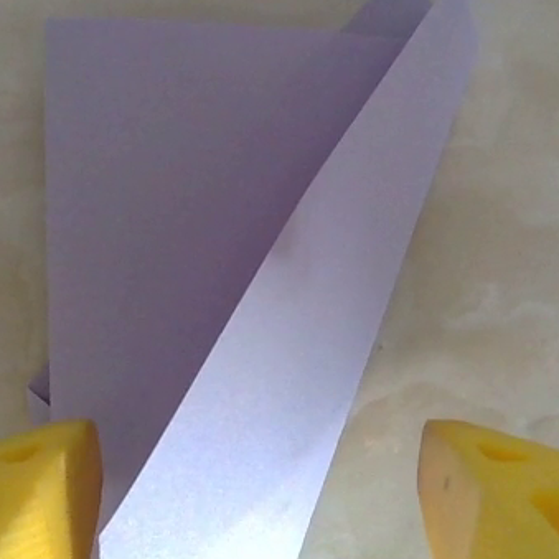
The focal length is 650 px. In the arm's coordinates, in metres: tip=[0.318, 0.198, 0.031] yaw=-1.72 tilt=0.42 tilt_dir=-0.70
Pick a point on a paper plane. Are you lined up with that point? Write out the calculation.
Paper plane: pixel (208, 234)
Spot straight below the gripper: (244, 420)
Error right in the picture ≈ -0.004 m
Error up in the picture ≈ 0.029 m
Picture right, in the arm's axes = (cos(yaw), sin(yaw)) = (cos(-1.72), sin(-1.72)) = (-0.149, -0.989)
Picture up, in the arm's axes = (-sin(yaw), cos(yaw)) = (0.989, -0.149)
Move = error right × picture right + error up × picture up = -0.004 × (-0.149, -0.989) + 0.029 × (0.989, -0.149) = (0.029, 0.000) m
New position = tip + move = (0.318, 0.198) + (0.029, 0.000) = (0.347, 0.198) m
Distance to move = √(0.029² + 0.000²) = 0.029 m
Lined up (within 0.02 m)? 0.029 ≥ 0.02, so no
